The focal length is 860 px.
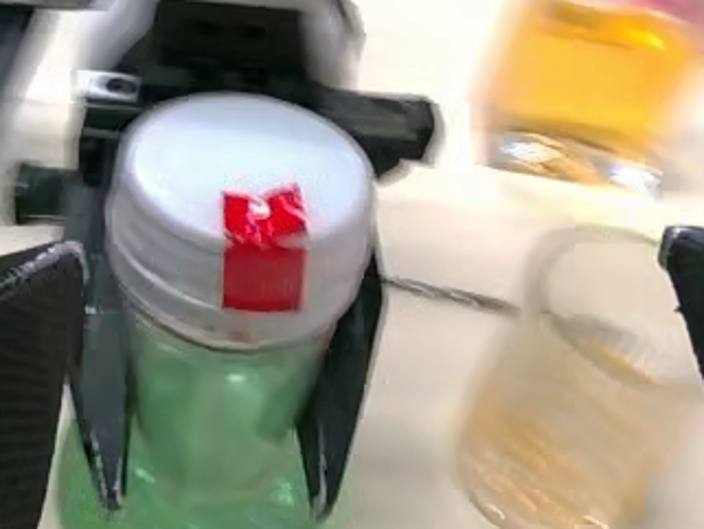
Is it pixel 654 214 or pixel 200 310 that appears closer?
pixel 200 310

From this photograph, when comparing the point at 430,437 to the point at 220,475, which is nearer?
the point at 220,475

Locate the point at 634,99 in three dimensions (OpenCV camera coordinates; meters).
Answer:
(0.143, -0.084, 0.439)

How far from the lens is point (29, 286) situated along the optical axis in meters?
0.082

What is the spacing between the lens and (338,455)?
0.153 metres

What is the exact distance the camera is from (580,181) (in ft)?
1.547

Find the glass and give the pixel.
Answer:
(558,387)

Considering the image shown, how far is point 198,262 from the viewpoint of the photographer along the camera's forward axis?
10.8 cm

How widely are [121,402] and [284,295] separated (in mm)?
45

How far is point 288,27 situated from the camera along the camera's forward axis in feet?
0.601

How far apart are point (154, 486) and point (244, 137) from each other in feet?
0.218

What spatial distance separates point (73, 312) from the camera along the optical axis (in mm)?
94

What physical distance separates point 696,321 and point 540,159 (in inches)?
14.94

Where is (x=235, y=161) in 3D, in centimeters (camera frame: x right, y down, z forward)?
(-1.6, -1.4, 11.5)

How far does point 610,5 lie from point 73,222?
12.83 inches

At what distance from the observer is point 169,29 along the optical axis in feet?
0.590

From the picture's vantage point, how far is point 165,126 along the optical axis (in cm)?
11.8
